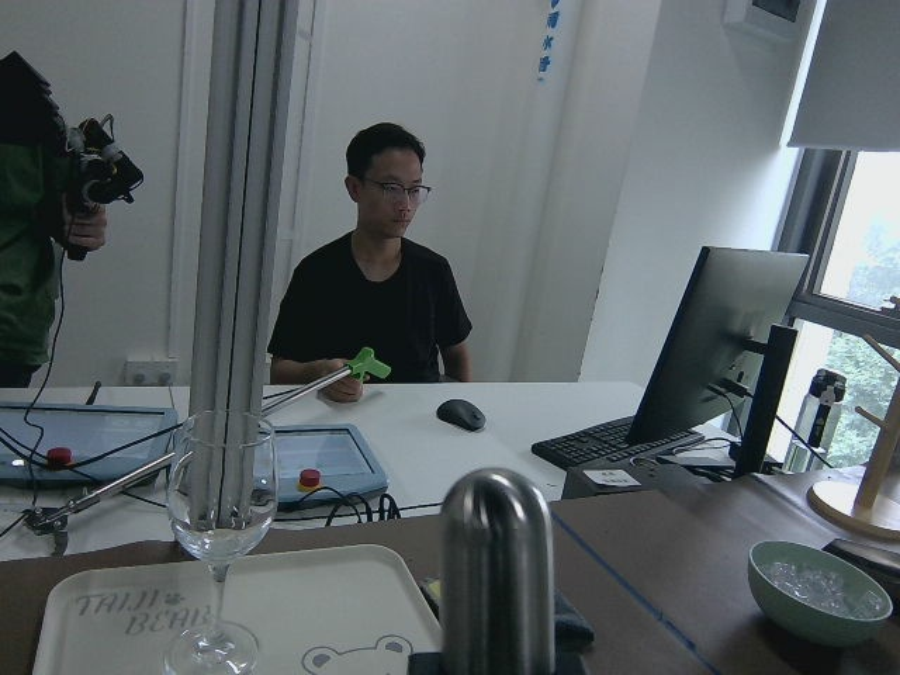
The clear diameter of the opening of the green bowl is 12.5 cm.
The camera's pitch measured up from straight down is 76 degrees.
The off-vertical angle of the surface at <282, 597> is 89 degrees.
